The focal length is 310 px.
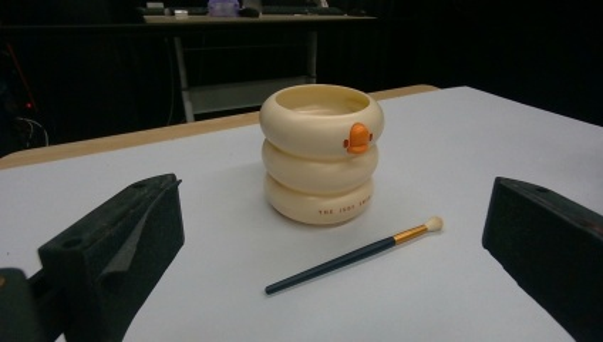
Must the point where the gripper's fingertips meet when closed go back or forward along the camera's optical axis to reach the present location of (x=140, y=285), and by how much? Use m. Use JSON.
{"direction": "back", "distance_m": 0.045}

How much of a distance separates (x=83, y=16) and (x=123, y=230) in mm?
1619

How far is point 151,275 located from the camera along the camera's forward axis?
0.073m

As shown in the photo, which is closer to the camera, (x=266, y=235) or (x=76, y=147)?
(x=266, y=235)

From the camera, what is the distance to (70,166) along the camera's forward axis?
13.58 inches

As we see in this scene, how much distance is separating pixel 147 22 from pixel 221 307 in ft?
3.850

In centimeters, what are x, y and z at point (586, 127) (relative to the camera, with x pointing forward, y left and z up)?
(48.3, -44.9, 6.9)

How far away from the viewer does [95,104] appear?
1460 mm

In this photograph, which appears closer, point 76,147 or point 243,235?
point 243,235

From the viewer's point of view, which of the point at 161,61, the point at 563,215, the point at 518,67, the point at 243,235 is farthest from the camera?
the point at 161,61

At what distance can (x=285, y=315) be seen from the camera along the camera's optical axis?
19.5 centimetres

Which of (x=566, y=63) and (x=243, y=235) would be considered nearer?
(x=243, y=235)

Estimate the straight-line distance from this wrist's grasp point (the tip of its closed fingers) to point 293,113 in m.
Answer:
0.127

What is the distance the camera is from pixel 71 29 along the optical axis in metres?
0.877

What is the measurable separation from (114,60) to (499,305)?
5.244 feet

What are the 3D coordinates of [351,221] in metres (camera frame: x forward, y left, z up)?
(0.275, -0.045, -0.045)

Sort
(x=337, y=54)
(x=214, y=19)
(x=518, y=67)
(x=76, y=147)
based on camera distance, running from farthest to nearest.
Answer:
(x=337, y=54) > (x=214, y=19) > (x=518, y=67) > (x=76, y=147)

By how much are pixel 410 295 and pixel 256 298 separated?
0.342ft

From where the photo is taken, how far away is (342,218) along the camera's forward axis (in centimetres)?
26.2

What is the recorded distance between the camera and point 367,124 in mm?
228

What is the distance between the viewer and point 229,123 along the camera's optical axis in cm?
50.7

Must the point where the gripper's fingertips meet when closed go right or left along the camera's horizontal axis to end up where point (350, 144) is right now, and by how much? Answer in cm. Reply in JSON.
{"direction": "right", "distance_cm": 2.5}

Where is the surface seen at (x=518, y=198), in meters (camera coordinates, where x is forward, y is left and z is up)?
(0.078, -0.055, -0.007)

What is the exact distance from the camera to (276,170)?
250 mm

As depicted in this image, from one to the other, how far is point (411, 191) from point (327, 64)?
7.018ft

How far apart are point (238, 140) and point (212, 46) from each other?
54.53 inches

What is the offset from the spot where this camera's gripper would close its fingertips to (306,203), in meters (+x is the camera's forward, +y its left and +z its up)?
(0.140, 0.006, -0.018)
